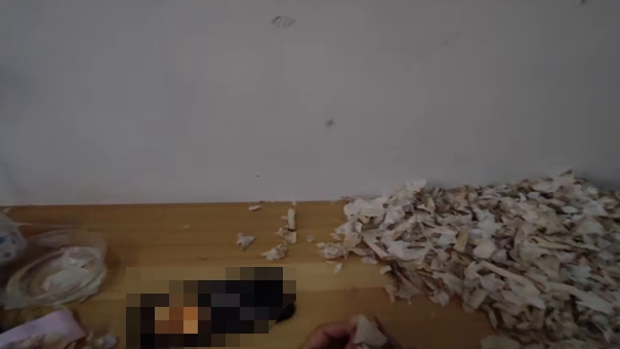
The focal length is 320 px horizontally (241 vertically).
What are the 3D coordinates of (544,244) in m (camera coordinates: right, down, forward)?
(0.311, 0.125, 0.435)

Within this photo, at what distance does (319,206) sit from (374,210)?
3.55 inches

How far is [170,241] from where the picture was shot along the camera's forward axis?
1.461ft

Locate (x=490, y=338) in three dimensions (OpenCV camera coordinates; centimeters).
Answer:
(19.4, 23.5, 34.9)

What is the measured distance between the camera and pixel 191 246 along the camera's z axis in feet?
1.45

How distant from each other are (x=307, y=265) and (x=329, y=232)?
0.269ft

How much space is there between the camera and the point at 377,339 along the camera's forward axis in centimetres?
27.3

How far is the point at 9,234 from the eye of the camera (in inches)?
14.45

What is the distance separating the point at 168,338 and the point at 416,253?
1.048ft

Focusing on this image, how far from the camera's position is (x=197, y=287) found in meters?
0.33

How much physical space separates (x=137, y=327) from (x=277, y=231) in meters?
0.22

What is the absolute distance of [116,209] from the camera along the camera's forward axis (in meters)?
0.50

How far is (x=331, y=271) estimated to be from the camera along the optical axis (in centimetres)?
41.9

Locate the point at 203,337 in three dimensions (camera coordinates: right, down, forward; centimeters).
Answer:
(-11.1, 22.5, 33.2)

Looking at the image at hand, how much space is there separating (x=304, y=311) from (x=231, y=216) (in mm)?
215

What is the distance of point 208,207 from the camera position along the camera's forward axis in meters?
0.52

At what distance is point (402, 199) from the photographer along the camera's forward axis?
525 millimetres

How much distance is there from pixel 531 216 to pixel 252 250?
40.2 cm
